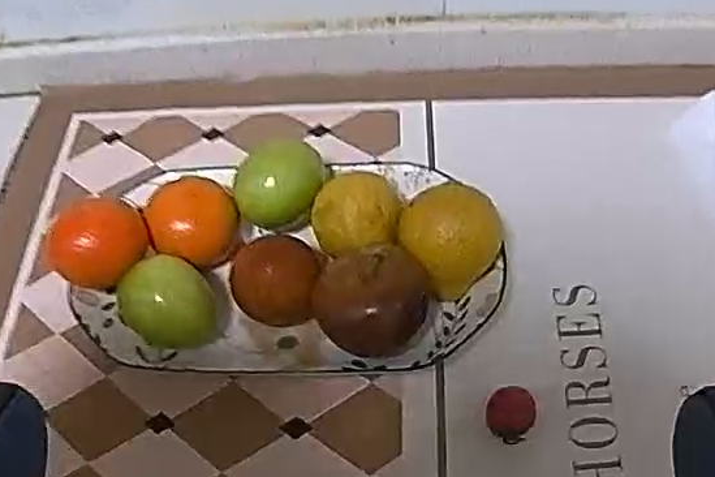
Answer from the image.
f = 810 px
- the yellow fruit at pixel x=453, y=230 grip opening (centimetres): 5
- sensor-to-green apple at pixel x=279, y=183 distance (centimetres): 49
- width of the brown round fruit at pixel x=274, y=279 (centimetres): 5
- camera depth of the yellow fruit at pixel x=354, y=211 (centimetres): 48
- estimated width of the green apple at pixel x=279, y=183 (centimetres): 5
